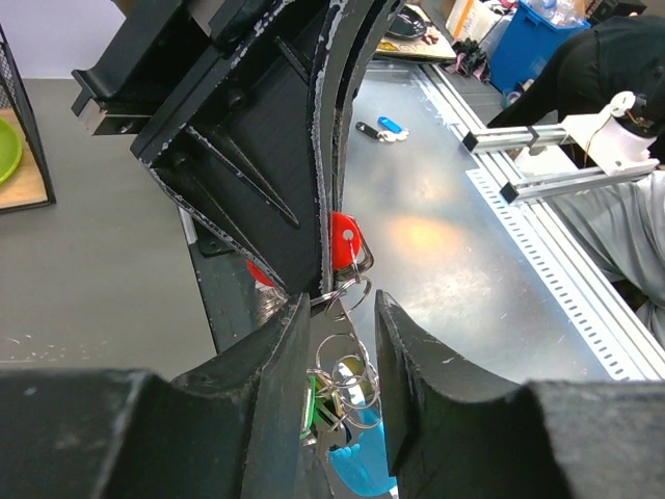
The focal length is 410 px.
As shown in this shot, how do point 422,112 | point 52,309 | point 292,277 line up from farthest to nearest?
point 422,112 > point 52,309 > point 292,277

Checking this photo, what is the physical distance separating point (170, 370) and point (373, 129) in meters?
0.486

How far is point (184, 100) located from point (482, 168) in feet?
2.213

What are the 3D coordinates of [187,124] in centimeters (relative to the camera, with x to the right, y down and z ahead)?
(-4.7, -4.0, 12.7)

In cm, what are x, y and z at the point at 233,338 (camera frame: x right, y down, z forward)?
(-10.9, 9.2, 42.4)

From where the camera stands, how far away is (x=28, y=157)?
459 millimetres

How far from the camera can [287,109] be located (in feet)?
0.432

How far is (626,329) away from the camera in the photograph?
0.591m

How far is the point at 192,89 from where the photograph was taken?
0.122 m

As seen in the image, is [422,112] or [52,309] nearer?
[52,309]

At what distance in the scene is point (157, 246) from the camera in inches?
18.15

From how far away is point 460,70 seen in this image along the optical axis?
9.615 feet

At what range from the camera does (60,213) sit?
1.478 ft

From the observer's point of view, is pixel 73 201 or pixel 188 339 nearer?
pixel 188 339

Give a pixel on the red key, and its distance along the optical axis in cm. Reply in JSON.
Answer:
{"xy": [343, 239], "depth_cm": 14.8}

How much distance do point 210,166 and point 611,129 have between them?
2.887 feet

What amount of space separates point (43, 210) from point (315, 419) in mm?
437

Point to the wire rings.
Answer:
(348, 366)

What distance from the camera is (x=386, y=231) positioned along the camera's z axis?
0.567 m
